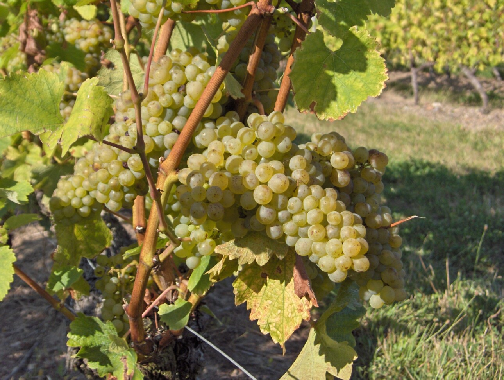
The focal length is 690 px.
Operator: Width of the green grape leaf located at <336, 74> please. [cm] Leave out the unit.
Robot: 6.7
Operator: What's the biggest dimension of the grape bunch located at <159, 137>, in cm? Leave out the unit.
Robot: 17.1
